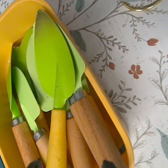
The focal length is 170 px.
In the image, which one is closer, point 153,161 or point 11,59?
point 153,161

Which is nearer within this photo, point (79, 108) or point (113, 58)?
point (79, 108)

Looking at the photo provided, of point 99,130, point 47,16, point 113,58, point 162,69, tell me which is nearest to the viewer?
point 99,130

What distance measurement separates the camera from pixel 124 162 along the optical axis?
0.551ft

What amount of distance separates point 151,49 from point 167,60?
22 millimetres

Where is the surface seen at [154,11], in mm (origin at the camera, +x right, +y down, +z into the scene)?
(87, -85, 212)

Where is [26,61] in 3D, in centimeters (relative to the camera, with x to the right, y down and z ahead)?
(-8.1, -3.0, 23.0)

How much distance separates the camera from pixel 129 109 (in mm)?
229

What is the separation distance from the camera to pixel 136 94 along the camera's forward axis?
22.4cm

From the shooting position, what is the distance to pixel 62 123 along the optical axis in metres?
0.196

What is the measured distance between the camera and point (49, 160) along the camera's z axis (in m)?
0.190

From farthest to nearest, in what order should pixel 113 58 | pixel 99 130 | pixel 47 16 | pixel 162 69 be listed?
1. pixel 113 58
2. pixel 162 69
3. pixel 47 16
4. pixel 99 130

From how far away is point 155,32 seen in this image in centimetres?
21.3

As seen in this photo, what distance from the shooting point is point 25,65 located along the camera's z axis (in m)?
0.233

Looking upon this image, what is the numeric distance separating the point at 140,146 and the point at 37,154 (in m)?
0.137

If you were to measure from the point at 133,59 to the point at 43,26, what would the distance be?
122 mm

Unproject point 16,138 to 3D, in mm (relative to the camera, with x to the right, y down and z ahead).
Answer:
(-96, 71, 233)

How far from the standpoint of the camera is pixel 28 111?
0.232m

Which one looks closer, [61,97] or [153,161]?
[61,97]

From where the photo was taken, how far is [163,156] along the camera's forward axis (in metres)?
0.217

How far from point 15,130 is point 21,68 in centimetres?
8.3

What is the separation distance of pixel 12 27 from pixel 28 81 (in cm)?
8.4

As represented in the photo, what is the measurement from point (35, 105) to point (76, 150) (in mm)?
75
